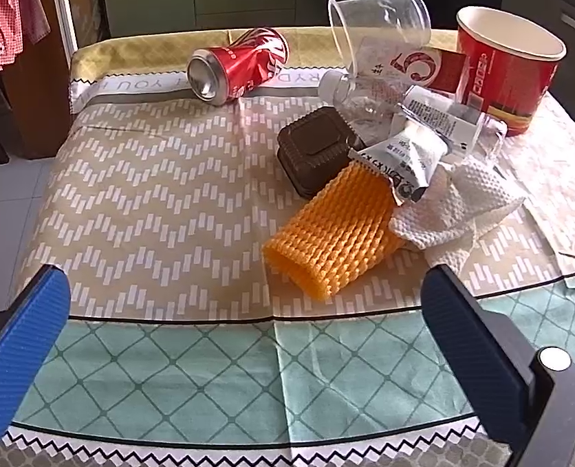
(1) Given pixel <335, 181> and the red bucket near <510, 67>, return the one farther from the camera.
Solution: red bucket near <510, 67>
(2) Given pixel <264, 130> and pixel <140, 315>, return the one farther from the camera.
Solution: pixel <264, 130>
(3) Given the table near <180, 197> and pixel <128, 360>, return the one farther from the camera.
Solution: table near <180, 197>
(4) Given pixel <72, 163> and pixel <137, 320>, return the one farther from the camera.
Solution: pixel <72, 163>
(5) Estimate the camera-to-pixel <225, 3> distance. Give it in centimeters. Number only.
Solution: 161.8
